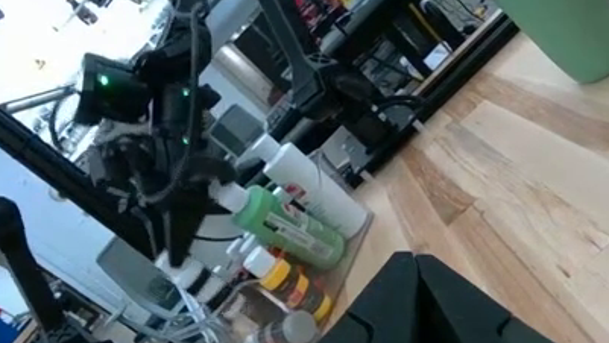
**Question:** Would you say the point at (x=93, y=240) or the point at (x=430, y=8) is farther from the camera? Return JSON.
**Answer:** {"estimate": "point at (x=93, y=240)"}

**Question:** how far is the point at (x=442, y=301) from the point at (x=93, y=240) in real life
Use metres. Return JSON.
**Answer:** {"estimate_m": 4.02}

**Question:** What's the as-the-crow-flies distance from the point at (x=55, y=32) to the point at (x=2, y=292)? Use metres. Return JSON.
**Answer:** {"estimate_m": 2.10}

**Question:** Please determine how far apart the point at (x=430, y=8) and the point at (x=15, y=73) are. Use metres. Return JSON.
**Answer:** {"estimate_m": 4.10}

**Question:** distance from camera to the point at (x=2, y=292)? Use metres. Return JSON.
**Answer:** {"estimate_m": 3.92}

**Question:** what is distance of the point at (x=473, y=40) to the camera
Use metres. Return JSON.
**Answer:** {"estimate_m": 0.76}

**Question:** Please tell me whether the point at (x=55, y=32) or the point at (x=442, y=301) is farther from the camera. Return JSON.
**Answer:** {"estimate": "point at (x=55, y=32)"}

